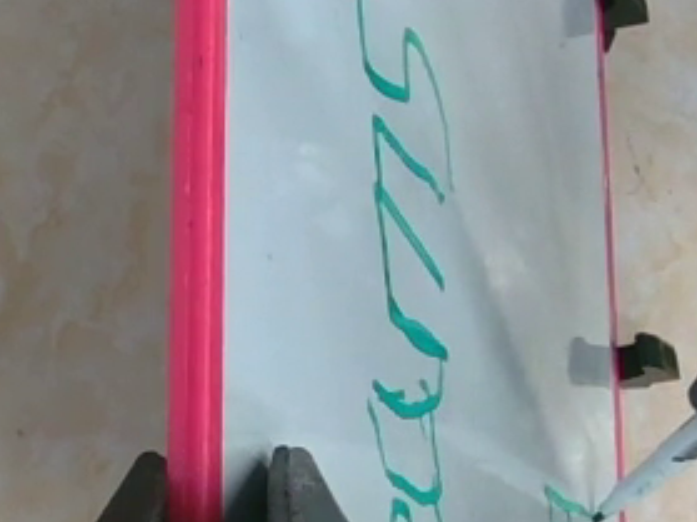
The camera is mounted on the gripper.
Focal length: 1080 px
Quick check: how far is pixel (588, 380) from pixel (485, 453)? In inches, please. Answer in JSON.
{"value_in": 5.2}
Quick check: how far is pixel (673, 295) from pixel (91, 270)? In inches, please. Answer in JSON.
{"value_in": 9.3}
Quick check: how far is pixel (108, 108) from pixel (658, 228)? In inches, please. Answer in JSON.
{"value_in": 9.0}
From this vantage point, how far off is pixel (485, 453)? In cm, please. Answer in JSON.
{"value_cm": 24.6}
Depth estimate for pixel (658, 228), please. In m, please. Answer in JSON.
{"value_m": 0.461}
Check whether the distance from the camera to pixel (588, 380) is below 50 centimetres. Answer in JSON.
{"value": true}
